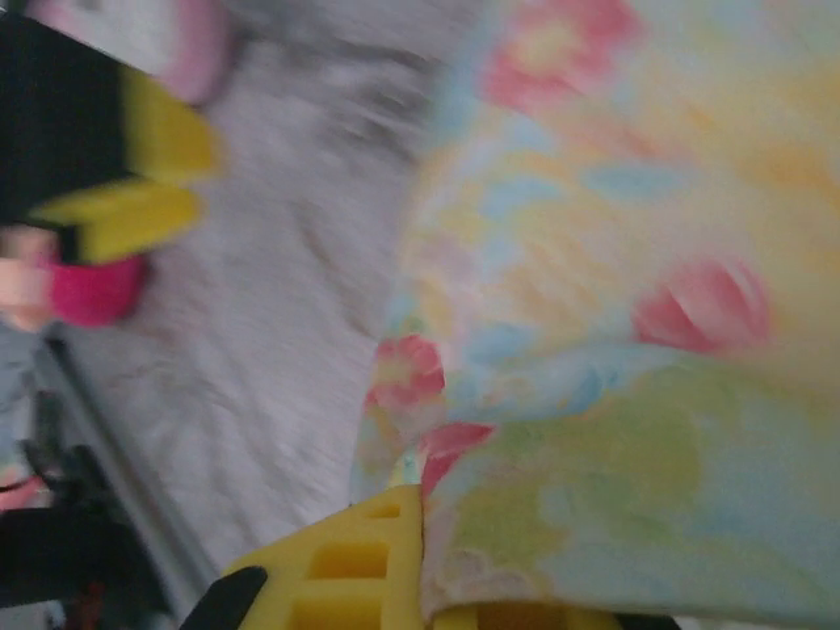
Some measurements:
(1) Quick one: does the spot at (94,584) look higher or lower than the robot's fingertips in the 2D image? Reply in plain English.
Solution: The spot at (94,584) is lower in the 2D image.
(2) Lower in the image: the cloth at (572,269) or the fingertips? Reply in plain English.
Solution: The fingertips are lower in the image.
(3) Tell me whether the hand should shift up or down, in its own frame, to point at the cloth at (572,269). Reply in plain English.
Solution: In the end effector's frame, the vertical direction toward the cloth at (572,269) is up.
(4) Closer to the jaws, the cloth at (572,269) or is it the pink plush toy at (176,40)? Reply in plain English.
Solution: Between the cloth at (572,269) and the pink plush toy at (176,40), the closer to the fingers is the cloth.
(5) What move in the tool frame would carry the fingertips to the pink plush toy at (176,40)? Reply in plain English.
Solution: The TCP reaches the pink plush toy at (176,40) after a tool-frame translation of 18.9 cm to the left, 9.8 cm up and 37.7 cm forward.
